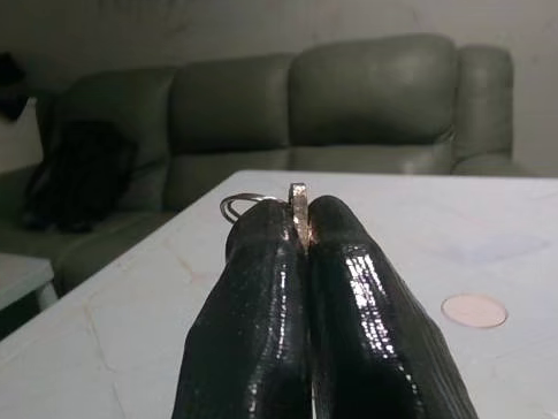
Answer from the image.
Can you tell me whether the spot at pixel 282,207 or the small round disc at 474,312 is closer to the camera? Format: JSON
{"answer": "spot at pixel 282,207"}
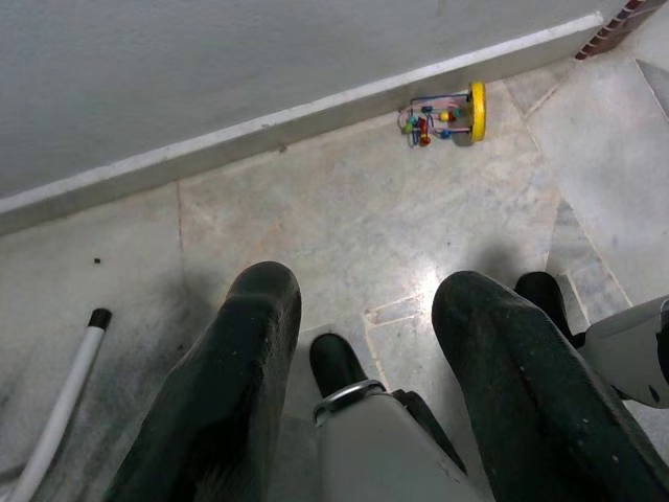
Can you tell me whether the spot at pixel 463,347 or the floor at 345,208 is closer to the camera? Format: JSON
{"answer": "spot at pixel 463,347"}
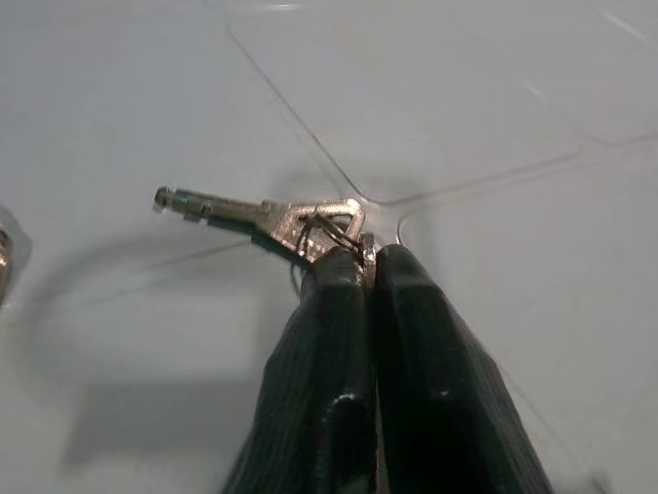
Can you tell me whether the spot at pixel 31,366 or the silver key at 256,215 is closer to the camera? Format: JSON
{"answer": "spot at pixel 31,366"}
